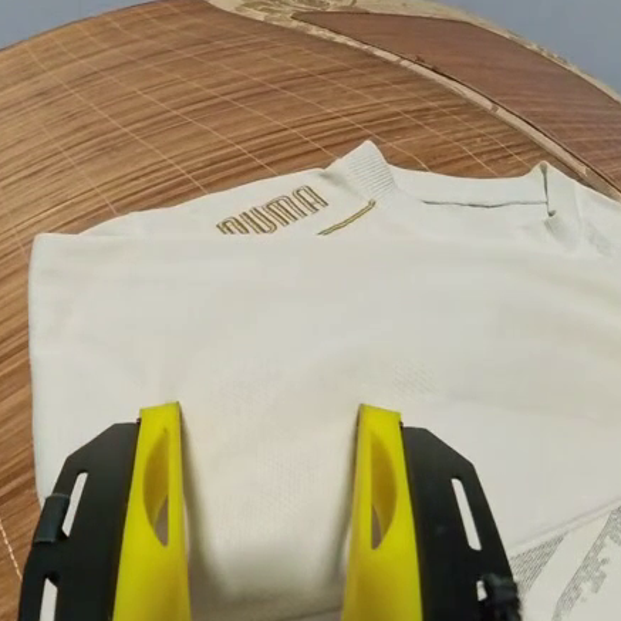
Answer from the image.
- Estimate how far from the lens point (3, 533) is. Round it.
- Approximately 14 centimetres.
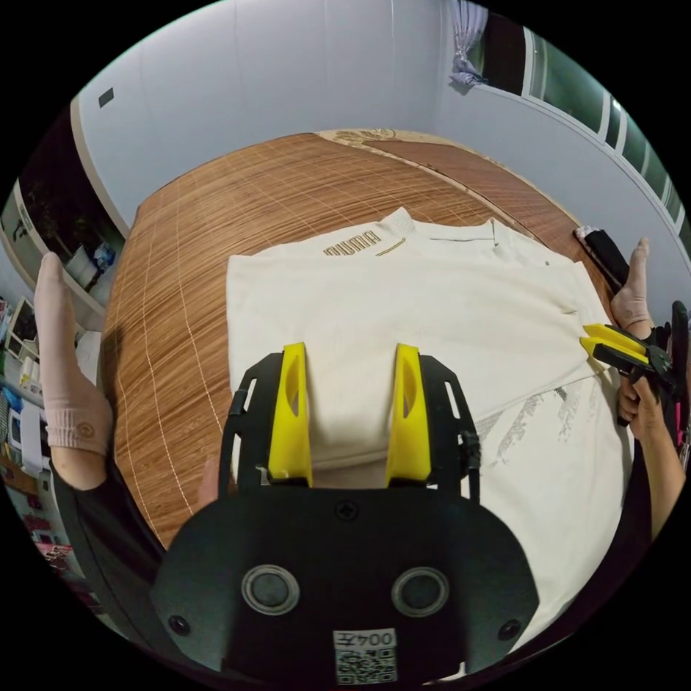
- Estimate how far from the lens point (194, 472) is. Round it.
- Approximately 15 centimetres.
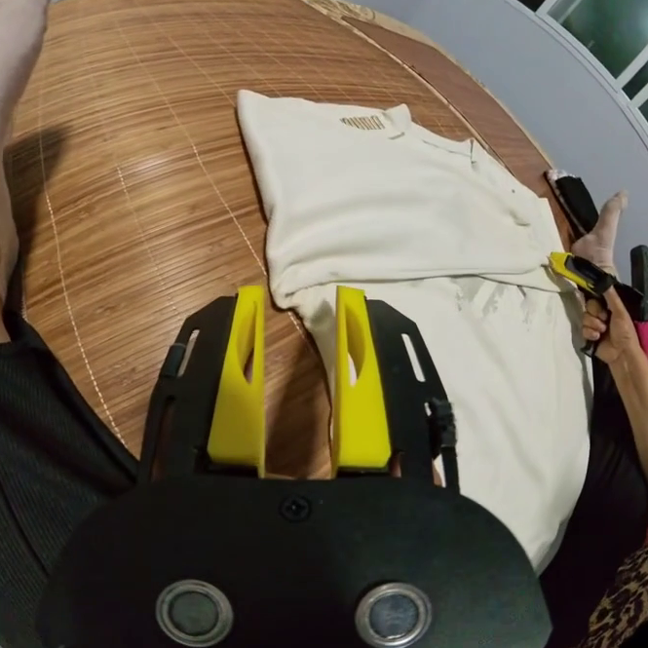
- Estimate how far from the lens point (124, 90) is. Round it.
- Approximately 19 centimetres.
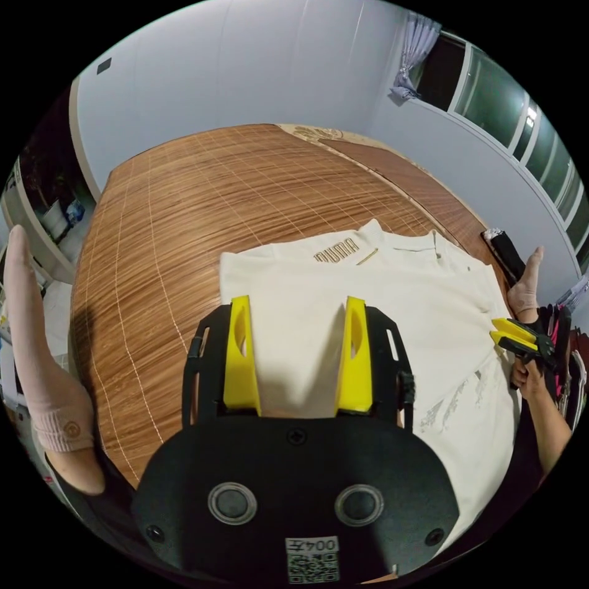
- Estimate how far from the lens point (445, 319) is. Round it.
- Approximately 22 centimetres.
